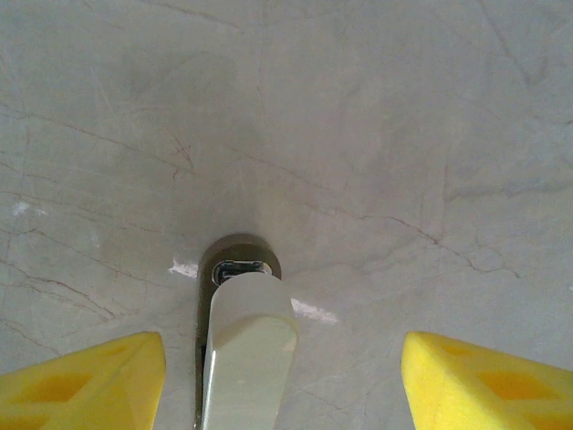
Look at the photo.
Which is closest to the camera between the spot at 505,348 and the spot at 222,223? the spot at 222,223
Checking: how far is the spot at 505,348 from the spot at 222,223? 15.4 centimetres
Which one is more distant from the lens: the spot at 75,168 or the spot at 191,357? the spot at 191,357
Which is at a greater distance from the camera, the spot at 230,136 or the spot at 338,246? the spot at 338,246
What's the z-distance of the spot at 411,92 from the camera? 12.2 centimetres
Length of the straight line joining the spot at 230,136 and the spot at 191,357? 8.2 centimetres
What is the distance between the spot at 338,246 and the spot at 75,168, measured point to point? 9.0 centimetres
